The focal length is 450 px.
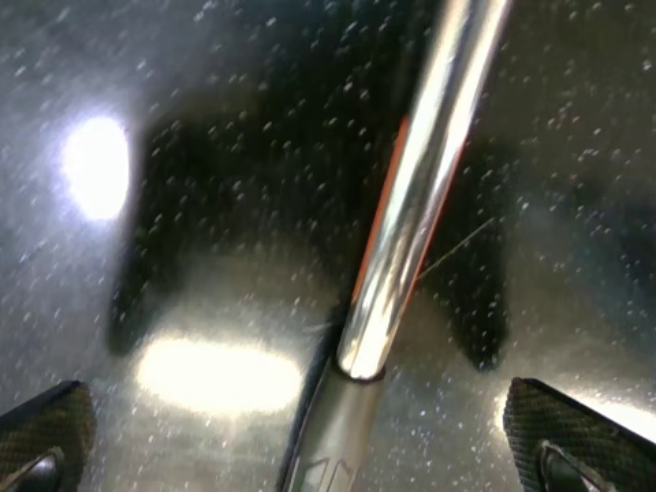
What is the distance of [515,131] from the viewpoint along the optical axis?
0.09 m

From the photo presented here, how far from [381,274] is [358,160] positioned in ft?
0.08

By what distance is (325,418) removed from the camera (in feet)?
0.34

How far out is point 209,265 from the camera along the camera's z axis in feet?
0.31

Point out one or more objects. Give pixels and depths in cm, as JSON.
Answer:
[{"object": "hammer", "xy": [413, 205], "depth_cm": 8.6}]

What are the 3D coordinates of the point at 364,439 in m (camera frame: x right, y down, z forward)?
(0.009, 0.047, 0.108)

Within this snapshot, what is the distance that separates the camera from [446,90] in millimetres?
78

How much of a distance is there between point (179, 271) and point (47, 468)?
0.143 ft

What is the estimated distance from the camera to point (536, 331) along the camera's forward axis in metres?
0.10

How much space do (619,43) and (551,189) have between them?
2.6cm

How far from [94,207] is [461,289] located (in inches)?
3.09

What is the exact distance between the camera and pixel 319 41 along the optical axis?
0.08 meters

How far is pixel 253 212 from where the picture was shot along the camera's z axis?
89 mm

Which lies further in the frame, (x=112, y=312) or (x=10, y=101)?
(x=112, y=312)

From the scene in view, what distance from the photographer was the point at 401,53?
77mm

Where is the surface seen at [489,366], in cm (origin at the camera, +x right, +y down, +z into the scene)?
(3.8, 2.9, 10.9)

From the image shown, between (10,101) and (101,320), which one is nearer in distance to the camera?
(10,101)
